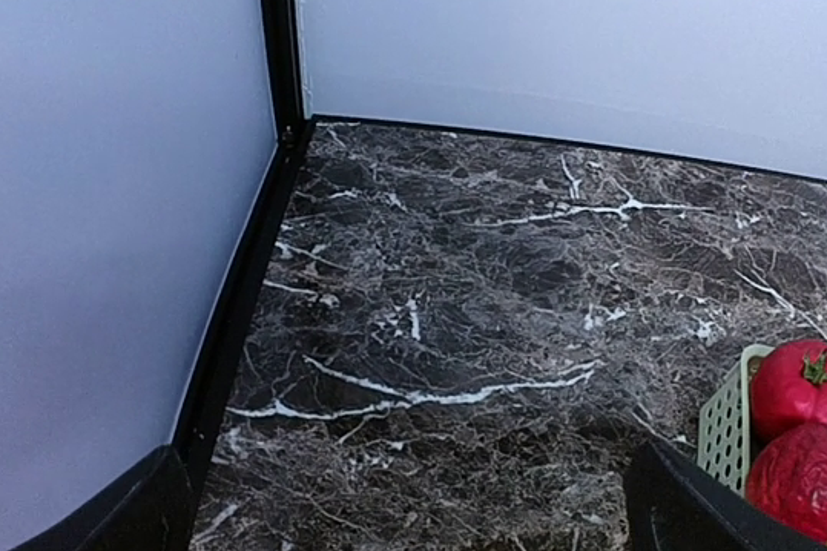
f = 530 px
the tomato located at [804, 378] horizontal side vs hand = Right.
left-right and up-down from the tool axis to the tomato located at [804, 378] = 25 cm right, 11 cm down.
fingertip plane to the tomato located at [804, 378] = 12 cm.
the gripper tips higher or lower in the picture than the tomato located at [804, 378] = Lower.
